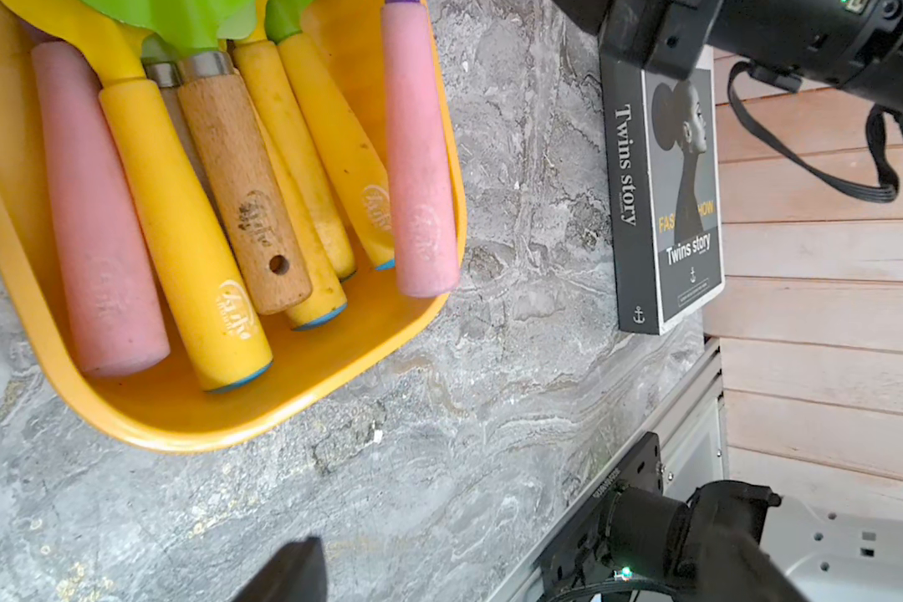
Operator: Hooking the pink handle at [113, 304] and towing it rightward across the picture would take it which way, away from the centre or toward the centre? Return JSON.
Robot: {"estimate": "toward the centre"}
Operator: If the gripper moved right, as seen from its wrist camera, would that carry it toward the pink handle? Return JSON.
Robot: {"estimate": "no"}
